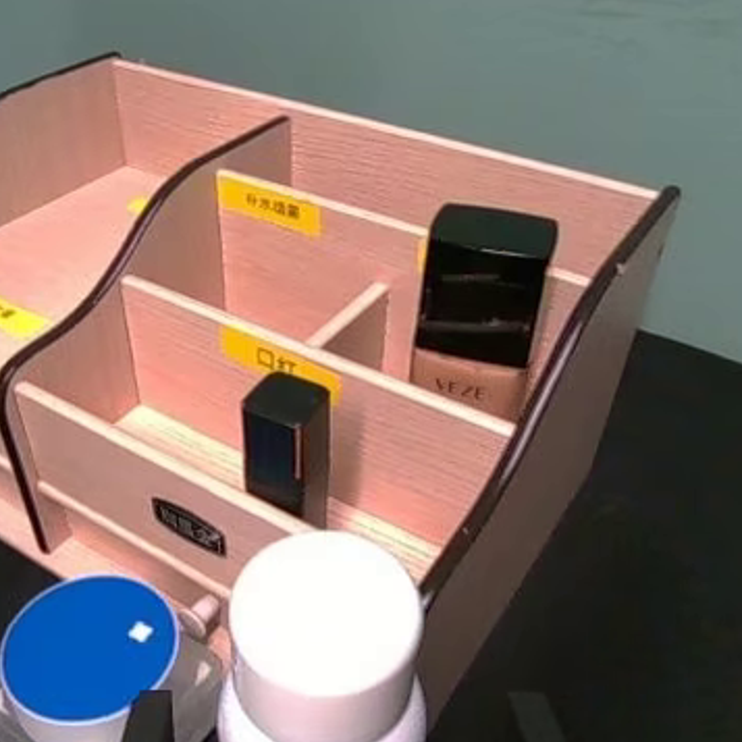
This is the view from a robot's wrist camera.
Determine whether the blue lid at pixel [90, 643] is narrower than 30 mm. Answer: no
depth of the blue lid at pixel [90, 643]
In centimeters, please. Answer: around 25 cm
